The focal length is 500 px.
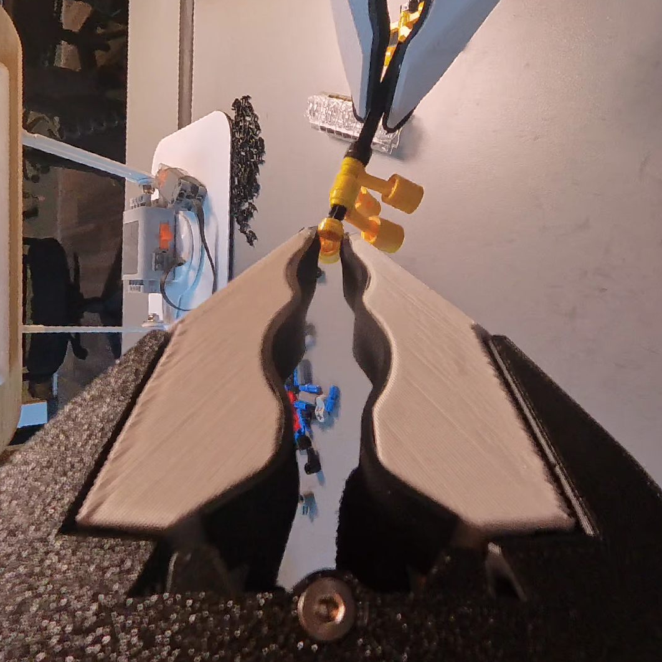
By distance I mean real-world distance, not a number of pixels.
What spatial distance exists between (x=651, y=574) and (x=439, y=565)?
25mm

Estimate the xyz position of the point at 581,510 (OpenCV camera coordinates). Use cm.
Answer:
(3.3, 2.3, 6.8)

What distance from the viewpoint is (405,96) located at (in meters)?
0.15

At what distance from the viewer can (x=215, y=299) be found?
0.11 m

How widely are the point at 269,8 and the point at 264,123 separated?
0.276 feet

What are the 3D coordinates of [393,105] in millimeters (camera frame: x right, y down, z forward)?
(20, -71, 152)

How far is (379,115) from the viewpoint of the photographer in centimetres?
15.4

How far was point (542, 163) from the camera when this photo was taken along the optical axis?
205mm

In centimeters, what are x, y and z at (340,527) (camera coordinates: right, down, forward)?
(0.6, 11.6, 31.1)

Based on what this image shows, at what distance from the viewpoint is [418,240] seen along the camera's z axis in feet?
0.84

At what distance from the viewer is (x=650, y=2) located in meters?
0.17

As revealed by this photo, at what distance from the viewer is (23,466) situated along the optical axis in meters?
0.07

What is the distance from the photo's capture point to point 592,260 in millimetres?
193

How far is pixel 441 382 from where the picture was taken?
8.7 cm
